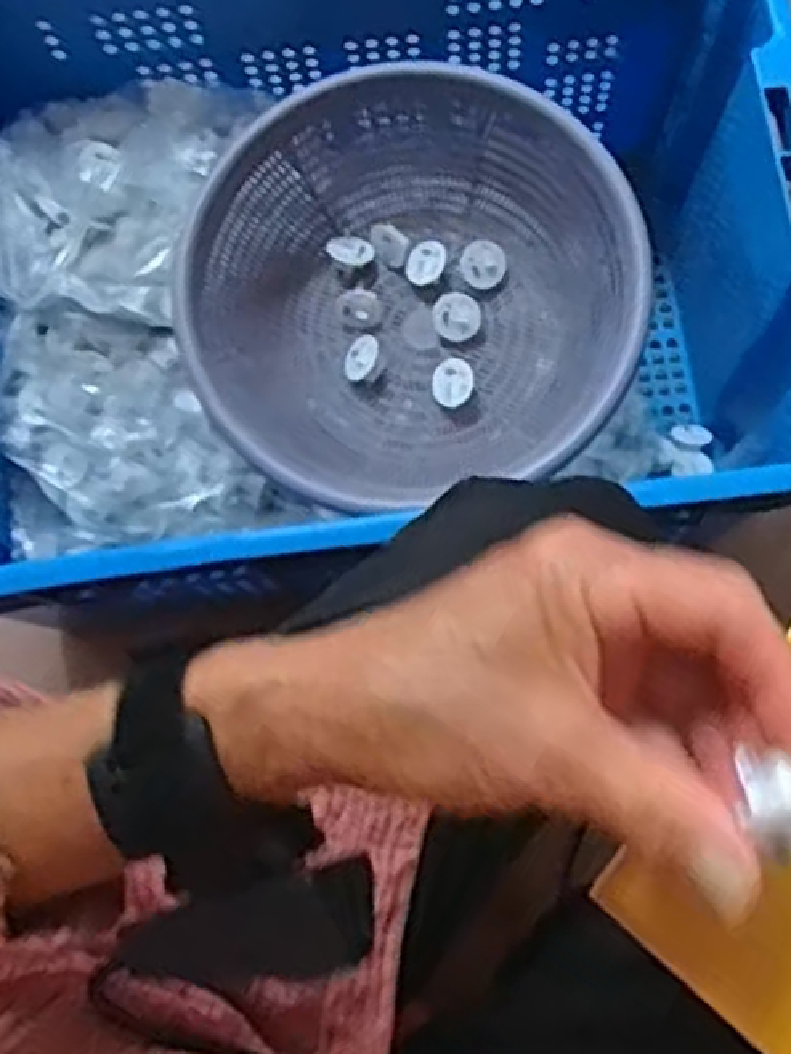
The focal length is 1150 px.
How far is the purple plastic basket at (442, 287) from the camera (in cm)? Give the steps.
Opposite edges: (173, 287), (652, 287)
Real span ≈ 32.2 cm
Span in pixels = 652 − 173 = 479 px
Distance = focal length × real span ÷ span in pixels = 1150 × 32.2 ÷ 479 = 77.3 cm
